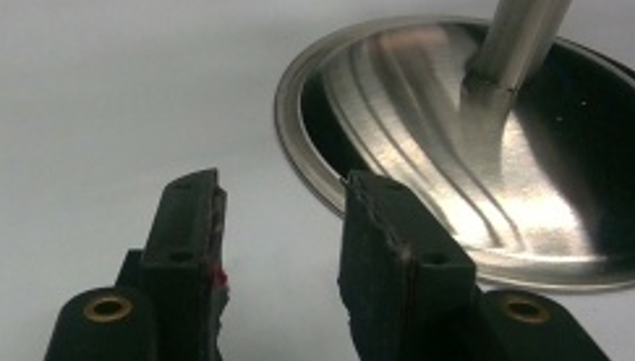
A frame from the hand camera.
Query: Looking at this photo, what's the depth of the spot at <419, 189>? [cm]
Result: About 17.8 cm
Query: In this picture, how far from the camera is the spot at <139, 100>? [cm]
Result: About 20.3 cm
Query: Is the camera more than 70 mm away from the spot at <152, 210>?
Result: Yes
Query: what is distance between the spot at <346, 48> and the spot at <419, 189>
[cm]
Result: About 8.0 cm
